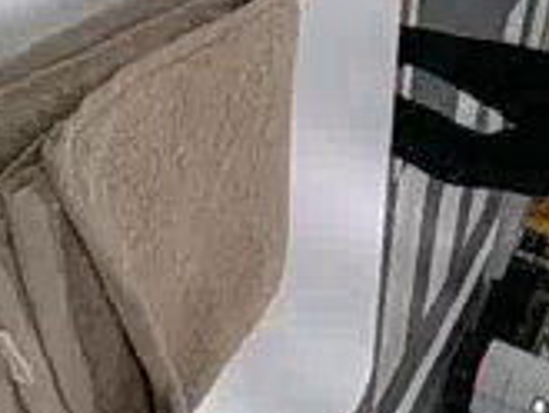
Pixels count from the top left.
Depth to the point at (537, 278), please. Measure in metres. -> 9.757
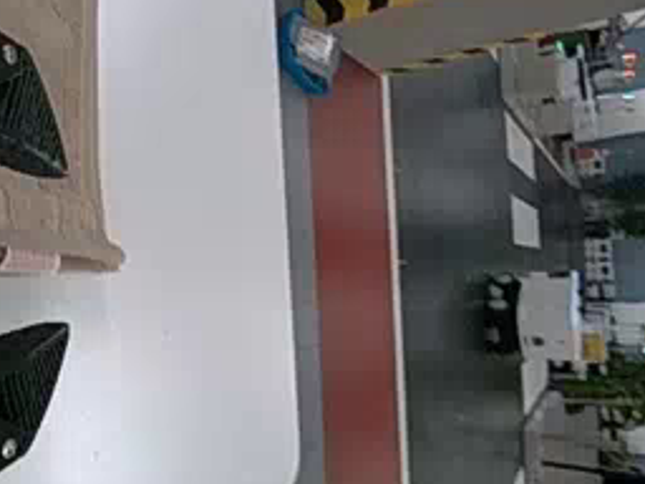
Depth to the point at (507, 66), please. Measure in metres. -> 6.412
